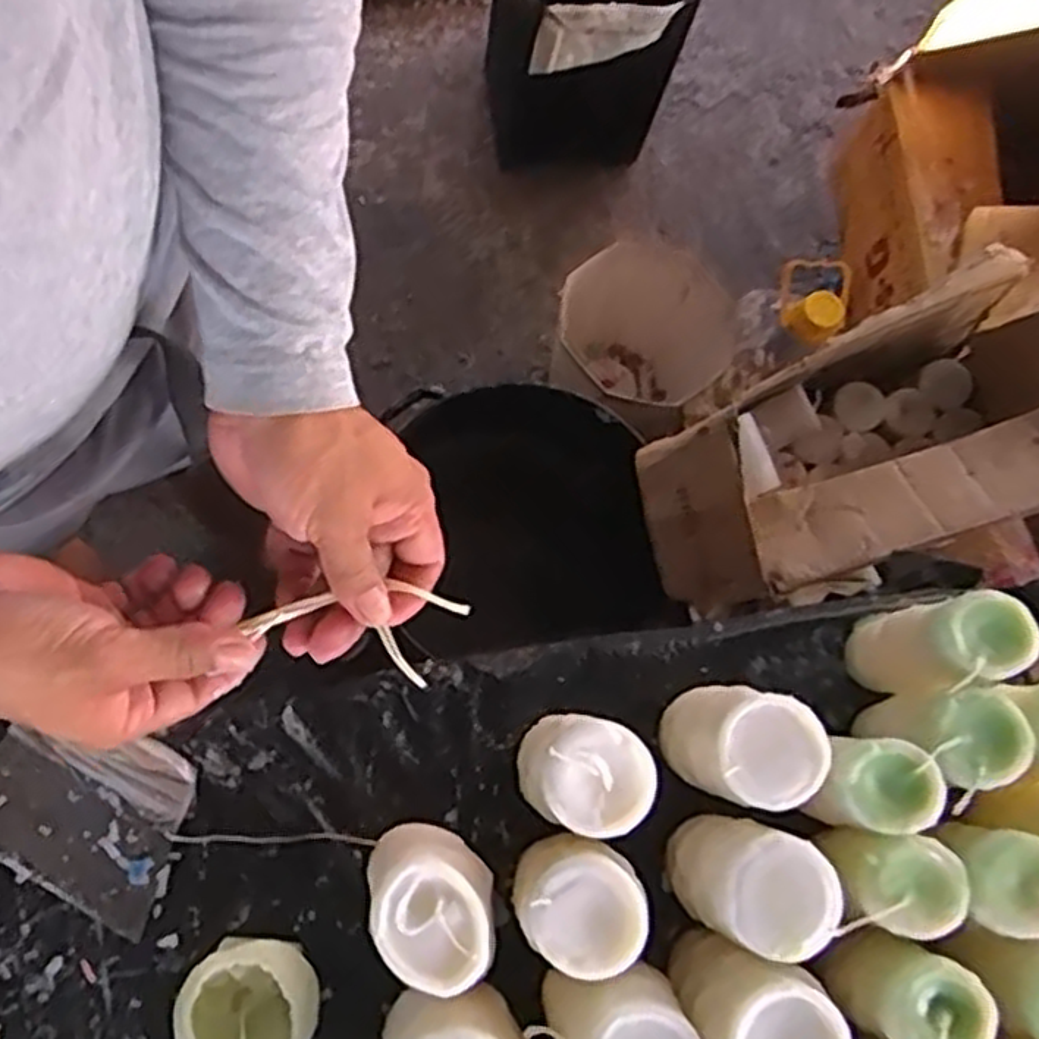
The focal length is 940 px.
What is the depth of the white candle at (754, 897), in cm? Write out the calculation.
Edge pixels: (665, 851), (841, 921)
Real span ≈ 10.3 cm
Span in the image = √((841 - 665)² + (921 - 851)²) = 189 px
Distance from the camera = focal length × real span / span in the image = 940 × 10.3 / 189 = 51.2 cm
